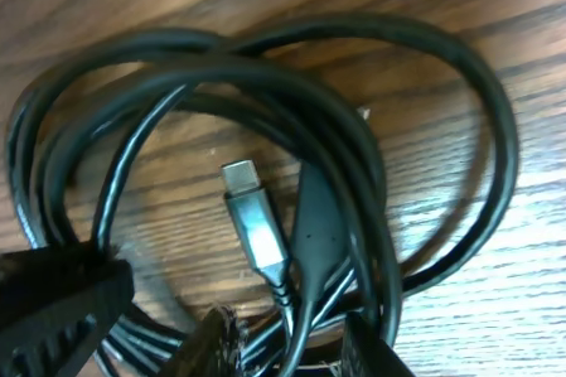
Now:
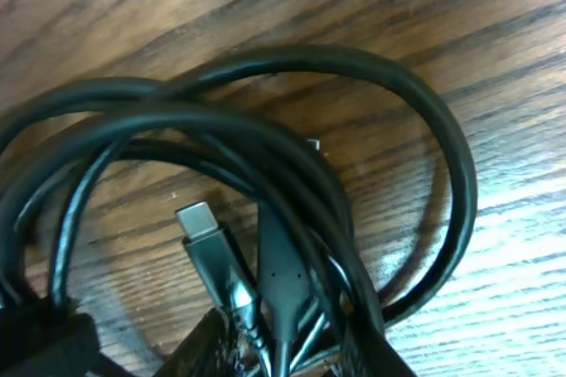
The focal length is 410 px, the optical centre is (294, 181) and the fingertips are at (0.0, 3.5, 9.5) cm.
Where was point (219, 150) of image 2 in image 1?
[274, 108]
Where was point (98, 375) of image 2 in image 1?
[129, 319]
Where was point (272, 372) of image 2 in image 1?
[294, 329]
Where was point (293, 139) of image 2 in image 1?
[343, 104]
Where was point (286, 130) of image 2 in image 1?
[337, 95]
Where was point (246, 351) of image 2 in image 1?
[270, 307]
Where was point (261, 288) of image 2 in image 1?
[293, 248]
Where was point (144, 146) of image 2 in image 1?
[198, 99]
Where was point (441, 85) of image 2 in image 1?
[492, 62]
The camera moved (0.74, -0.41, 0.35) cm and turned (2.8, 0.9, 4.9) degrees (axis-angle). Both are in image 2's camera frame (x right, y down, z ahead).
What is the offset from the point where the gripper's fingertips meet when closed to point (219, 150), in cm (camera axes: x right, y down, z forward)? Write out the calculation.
Same point in image 1: (274, 108)
Lens distortion: small
With the camera's turn undone = (274, 108) rotated by (-2.8, -0.9, -4.9) degrees = (262, 131)
Parallax in x = 262 - 219 = 43 px
Pixels from centre = 262 - 294 = -32 px
Depth = (focal length * move right - pixels from centre * move ahead) / parallax = (410 * 0.74 - (-32) * 0.35) / 43 = (303.4 - (-11.2)) / 43 = 314.6 / 43 = 7.3 cm
Right of the camera = (x - centre x) * depth / focal length = (219 - 294) * 7.3 / 410 = -1.3 cm
Down from the camera = (y - centre y) * depth / focal length = (150 - 181) * 7.3 / 410 = -0.6 cm
From the fingertips = (right, down, depth) - fingertips = (-1.3, -0.6, 7.3) - (0.0, 3.5, 9.5) = (-1.3, -4.1, -2.2) cm
If I closed now, would that point be between the fingertips? no
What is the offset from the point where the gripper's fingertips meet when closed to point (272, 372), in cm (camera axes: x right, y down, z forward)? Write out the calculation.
Same point in image 1: (294, 329)
Lens distortion: small
With the camera's turn undone = (294, 329) rotated by (-2.8, -0.9, -4.9) degrees = (301, 352)
Parallax in x = 301 - 272 = 29 px
Pixels from centre = 301 - 294 = 7 px
Depth = (focal length * move right - pixels from centre * move ahead) / parallax = (410 * 0.74 - 7 * 0.35) / 29 = (303.4 - 2.45) / 29 = 300.95 / 29 = 10.4 cm
Right of the camera = (x - centre x) * depth / focal length = (272 - 294) * 10.4 / 410 = -0.6 cm
Down from the camera = (y - centre y) * depth / focal length = (372 - 181) * 10.4 / 410 = 4.8 cm
From the fingertips = (right, down, depth) - fingertips = (-0.6, 4.8, 10.4) - (0.0, 3.5, 9.5) = (-0.6, 1.3, 0.9) cm
If I closed now, would that point be between the fingertips? maybe
